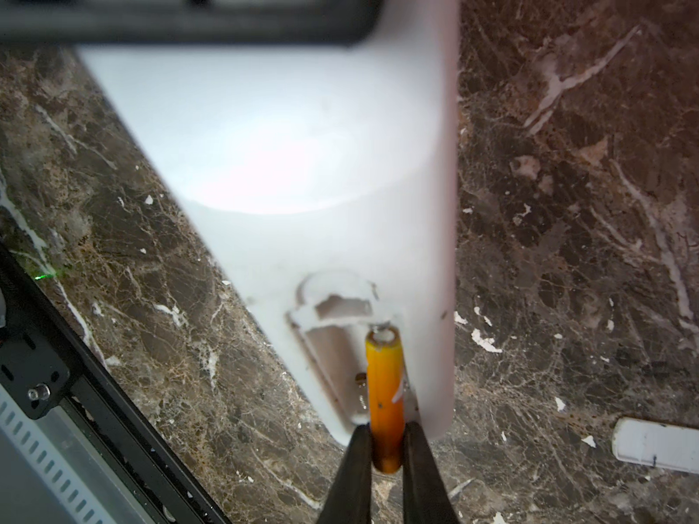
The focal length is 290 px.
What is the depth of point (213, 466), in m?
0.24
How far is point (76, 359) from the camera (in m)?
0.25
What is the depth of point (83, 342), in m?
0.25
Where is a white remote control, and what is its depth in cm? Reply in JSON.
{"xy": [309, 158], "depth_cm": 3.9}
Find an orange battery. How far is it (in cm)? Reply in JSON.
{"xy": [385, 385], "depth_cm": 7.4}
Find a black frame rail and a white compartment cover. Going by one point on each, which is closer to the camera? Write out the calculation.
Black frame rail: pixel (105, 408), depth ≈ 25.3 cm
White compartment cover: pixel (677, 446), depth ≈ 17.3 cm
Comparison: 17.3 < 25.3
Closer to the camera: white compartment cover
